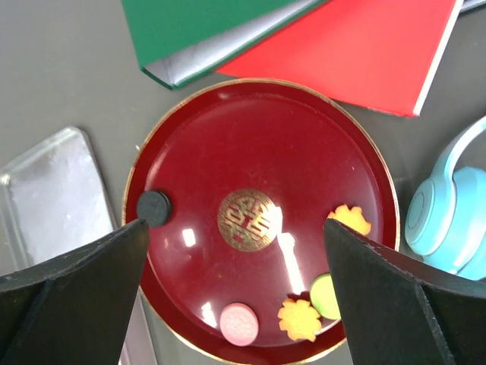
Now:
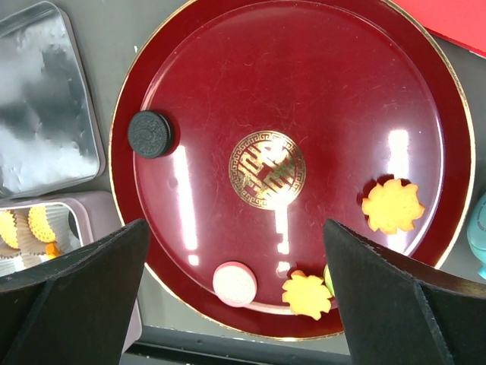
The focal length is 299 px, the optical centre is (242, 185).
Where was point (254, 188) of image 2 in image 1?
[240, 235]
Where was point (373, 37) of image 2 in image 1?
[302, 111]
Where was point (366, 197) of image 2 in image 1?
hidden
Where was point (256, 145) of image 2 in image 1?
[236, 201]
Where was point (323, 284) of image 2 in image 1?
[310, 305]
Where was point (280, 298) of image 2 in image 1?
[278, 328]
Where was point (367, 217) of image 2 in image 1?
hidden
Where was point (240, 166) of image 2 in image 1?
[226, 220]
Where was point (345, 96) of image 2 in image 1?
[294, 154]
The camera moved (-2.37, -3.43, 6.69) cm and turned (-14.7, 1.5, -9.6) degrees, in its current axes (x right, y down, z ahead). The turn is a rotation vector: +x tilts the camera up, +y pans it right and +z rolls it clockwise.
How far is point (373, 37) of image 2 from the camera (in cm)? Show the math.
In image 1: (302, 111)
Lens distortion: small
Without the rotation = (302, 111) rotated by (14.7, -1.5, 9.6) degrees = (319, 35)
Parallax in x = 319 - 373 = -54 px
Pixels from centre = 319 - 242 = 77 px
Depth = (focal length · move right - pixels from centre · move ahead) / parallax = (299 · (-2.37) - 77 · 6.69) / (-54) = (-708.63 - 515.13) / (-54) = -1223.76 / (-54) = 22.7 cm
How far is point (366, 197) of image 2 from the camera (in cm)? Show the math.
In image 1: hidden, so can't triangulate
Depth ≈ 24.4 cm
